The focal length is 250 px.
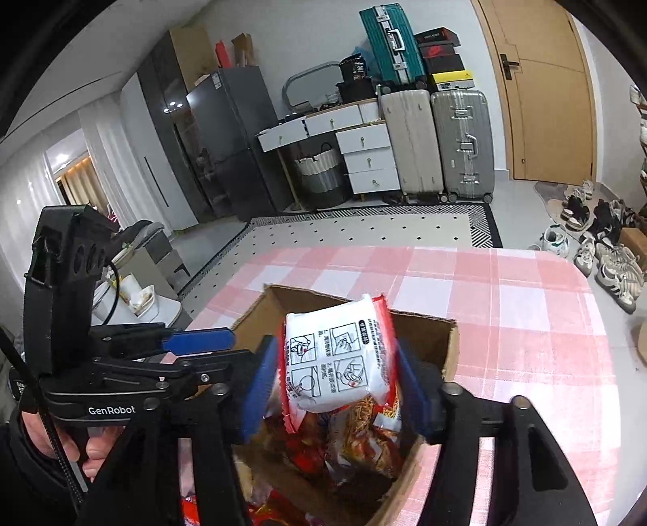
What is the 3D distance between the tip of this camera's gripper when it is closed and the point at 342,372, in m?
0.03

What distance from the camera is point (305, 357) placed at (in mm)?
109

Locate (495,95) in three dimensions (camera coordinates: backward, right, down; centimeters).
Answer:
(-125.6, 128.8, -148.5)

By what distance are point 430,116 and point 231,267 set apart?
1796mm

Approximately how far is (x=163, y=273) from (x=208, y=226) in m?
1.52

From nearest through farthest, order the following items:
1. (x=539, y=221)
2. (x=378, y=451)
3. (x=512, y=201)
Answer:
(x=378, y=451) → (x=539, y=221) → (x=512, y=201)

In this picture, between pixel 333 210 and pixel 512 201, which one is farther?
pixel 333 210

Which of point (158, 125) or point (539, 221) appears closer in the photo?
point (539, 221)

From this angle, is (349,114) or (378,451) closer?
(378,451)

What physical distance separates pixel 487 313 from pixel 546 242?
0.98 m

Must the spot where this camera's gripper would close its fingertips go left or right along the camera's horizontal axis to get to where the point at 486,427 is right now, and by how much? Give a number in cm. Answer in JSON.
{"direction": "right", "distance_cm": 4.9}

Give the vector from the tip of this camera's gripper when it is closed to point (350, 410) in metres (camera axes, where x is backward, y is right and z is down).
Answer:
(-0.051, 0.011, 0.068)

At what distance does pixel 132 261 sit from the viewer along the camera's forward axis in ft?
3.53

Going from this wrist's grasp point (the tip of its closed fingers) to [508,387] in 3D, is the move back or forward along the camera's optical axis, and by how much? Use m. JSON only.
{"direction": "forward", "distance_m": 0.081}

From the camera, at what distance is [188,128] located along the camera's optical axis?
6.519 feet

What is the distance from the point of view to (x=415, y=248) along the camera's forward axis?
18.12 inches

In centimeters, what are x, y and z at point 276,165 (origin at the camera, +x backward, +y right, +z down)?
(-211.1, -55.2, -107.4)

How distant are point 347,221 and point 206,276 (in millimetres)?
1201

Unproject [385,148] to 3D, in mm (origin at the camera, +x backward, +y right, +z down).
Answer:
(-1569, 362, -937)

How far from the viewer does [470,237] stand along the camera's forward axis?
1.27 meters

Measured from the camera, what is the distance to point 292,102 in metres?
1.86

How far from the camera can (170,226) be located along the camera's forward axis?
120.34 inches

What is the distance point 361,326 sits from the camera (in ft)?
0.36

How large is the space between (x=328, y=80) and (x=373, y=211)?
1.24 m

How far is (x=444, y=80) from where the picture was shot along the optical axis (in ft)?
3.67

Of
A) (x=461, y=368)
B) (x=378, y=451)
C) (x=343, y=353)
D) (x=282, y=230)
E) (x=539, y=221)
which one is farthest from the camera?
(x=282, y=230)

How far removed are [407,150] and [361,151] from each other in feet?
1.13
